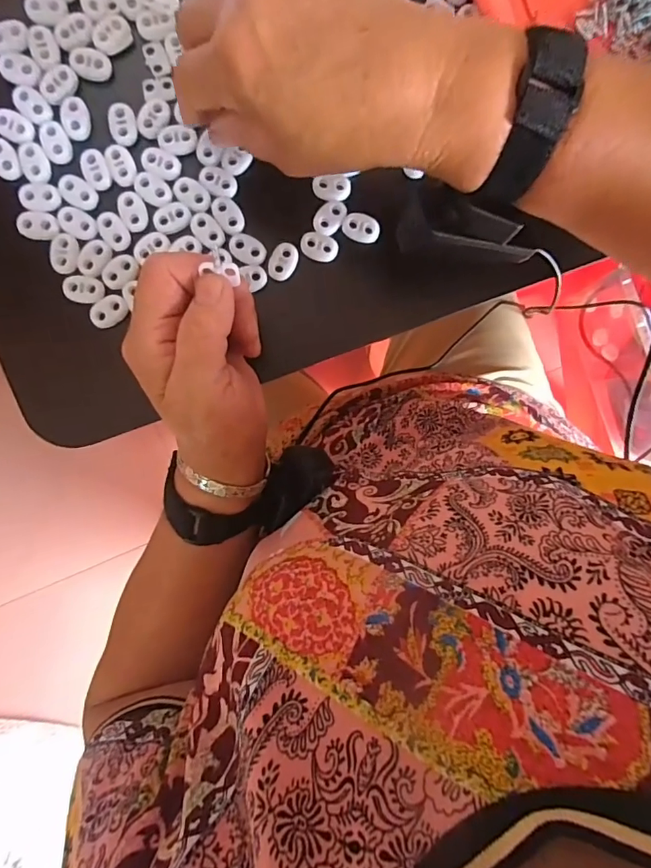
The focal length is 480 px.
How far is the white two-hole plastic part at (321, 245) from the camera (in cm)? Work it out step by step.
Opposite edges: (300, 248), (339, 248)
True size ≈ 2.4 cm
Apparent size = 339 - 300 = 39 px
Depth = focal length * true size / apparent size = 480 * 2.4 / 39 = 29.5 cm
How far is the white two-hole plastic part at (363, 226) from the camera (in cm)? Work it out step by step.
Opposite edges: (341, 228), (380, 228)
True size ≈ 2.4 cm
Apparent size = 380 - 341 = 39 px
Depth = focal length * true size / apparent size = 480 * 2.4 / 39 = 29.5 cm
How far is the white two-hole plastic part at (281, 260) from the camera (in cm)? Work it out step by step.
Opposite edges: (283, 242), (283, 281)
True size ≈ 2.4 cm
Apparent size = 281 - 242 = 39 px
Depth = focal length * true size / apparent size = 480 * 2.4 / 39 = 29.5 cm
